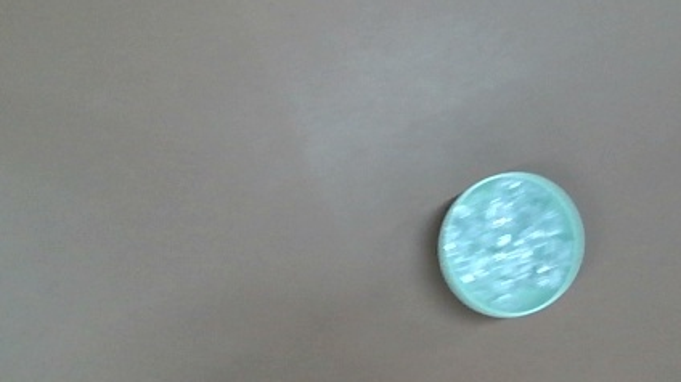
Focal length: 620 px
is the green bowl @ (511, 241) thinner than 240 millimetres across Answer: Yep
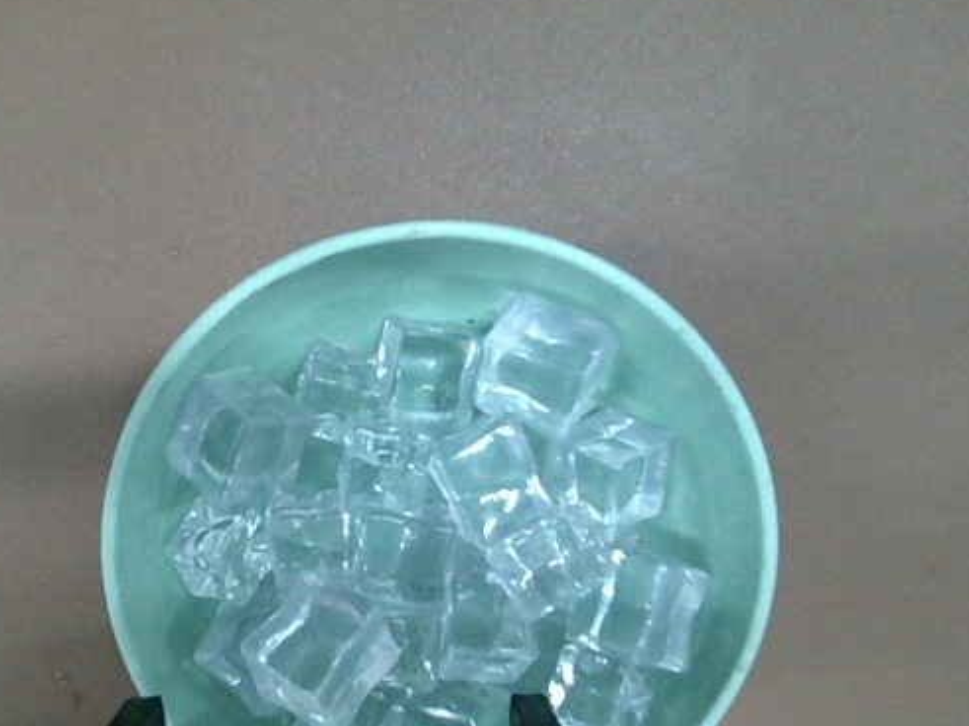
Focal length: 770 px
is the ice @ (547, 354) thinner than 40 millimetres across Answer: Yep
